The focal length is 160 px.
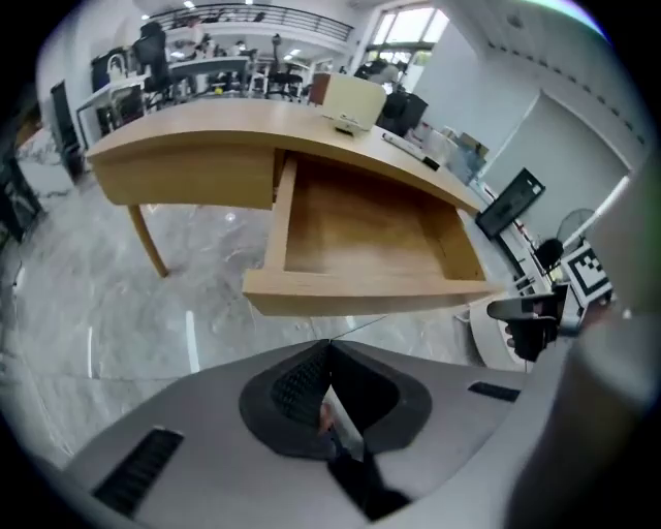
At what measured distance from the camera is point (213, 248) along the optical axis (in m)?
0.516

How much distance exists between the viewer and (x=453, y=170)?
5.928 feet

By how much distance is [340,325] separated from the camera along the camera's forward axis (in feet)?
1.632

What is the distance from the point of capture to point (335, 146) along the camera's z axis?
0.480 feet

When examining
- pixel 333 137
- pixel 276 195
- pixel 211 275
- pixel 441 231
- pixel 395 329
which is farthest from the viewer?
pixel 395 329

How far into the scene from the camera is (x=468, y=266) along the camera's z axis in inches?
9.59

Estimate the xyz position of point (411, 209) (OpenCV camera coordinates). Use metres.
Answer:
(0.189, -0.128, 0.324)

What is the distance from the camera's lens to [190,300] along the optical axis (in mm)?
405

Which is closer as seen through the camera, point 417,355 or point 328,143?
point 328,143

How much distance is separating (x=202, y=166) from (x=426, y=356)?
830 mm

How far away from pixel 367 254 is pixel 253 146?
8.44 inches

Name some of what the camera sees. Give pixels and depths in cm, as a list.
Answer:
- open drawer [362, 232]: 24.5 cm

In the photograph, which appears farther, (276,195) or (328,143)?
(276,195)

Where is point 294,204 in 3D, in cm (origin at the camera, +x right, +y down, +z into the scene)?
(-5.3, -9.6, 23.4)

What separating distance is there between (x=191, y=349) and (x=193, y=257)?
1.056 ft

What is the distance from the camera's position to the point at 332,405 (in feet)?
1.217

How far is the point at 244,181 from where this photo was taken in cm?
19.9

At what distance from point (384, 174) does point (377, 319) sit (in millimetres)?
494
